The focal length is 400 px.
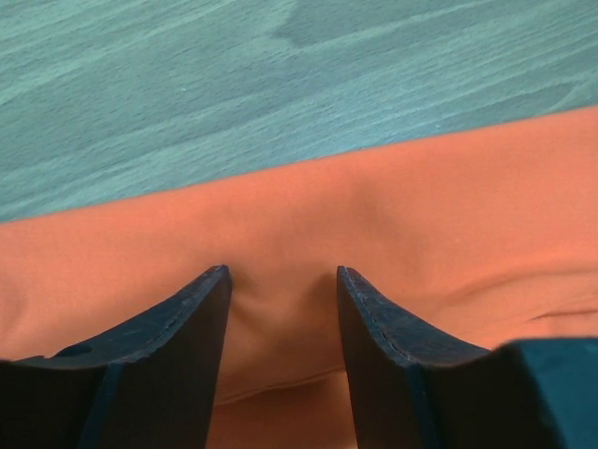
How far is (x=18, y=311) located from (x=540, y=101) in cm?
23.3

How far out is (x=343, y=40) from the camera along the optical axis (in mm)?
175

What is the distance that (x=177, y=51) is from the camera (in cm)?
16.5

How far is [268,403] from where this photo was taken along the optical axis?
145 mm

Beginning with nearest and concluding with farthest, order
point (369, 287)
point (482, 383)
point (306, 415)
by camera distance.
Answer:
point (482, 383), point (369, 287), point (306, 415)

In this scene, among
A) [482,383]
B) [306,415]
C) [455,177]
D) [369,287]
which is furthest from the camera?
[455,177]

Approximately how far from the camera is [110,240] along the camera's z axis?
14.7cm

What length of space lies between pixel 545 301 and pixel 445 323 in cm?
4.4

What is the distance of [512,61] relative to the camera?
18.4 centimetres

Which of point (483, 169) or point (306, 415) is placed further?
point (483, 169)

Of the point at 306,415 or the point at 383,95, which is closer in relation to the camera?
the point at 306,415

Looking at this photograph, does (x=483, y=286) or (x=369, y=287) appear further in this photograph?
(x=483, y=286)

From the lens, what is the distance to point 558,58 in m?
0.188

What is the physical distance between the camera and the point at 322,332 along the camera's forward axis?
15.0cm

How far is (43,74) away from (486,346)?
207 millimetres

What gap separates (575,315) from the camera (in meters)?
0.165

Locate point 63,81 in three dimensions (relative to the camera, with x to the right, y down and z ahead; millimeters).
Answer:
(-93, -56, 157)

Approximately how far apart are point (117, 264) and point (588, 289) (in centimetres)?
19.0

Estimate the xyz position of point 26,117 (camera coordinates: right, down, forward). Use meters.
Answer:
(-0.106, -0.041, 0.153)

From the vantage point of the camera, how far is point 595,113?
183mm

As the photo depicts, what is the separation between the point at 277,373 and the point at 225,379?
0.75 inches

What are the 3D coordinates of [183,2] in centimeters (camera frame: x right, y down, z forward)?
(-4.9, -9.4, 16.8)

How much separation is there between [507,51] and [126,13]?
0.558ft
